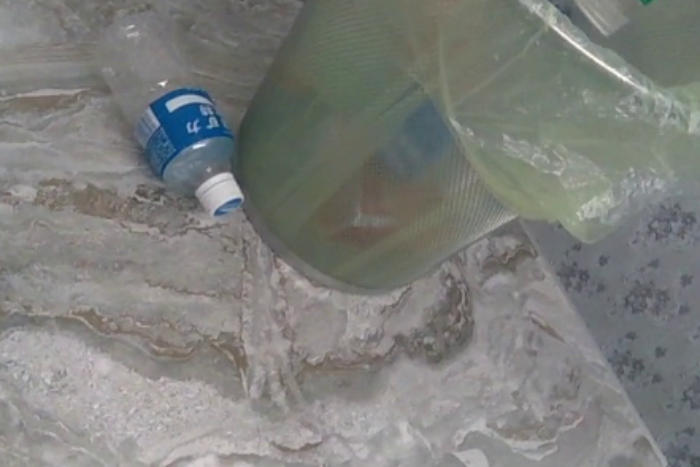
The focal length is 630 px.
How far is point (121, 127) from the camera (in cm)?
49.5
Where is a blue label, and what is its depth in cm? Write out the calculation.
Location: (183, 118)
Opposite edges: (143, 146), (214, 108)
Span in pixels = √((214 - 143)² + (146 - 108)²) = 81 px
Actual span ≈ 6.0 cm
Depth = focal length · actual span / span in pixels = 630 · 6.0 / 81 = 46.7 cm
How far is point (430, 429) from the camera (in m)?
0.51
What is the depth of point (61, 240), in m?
0.43
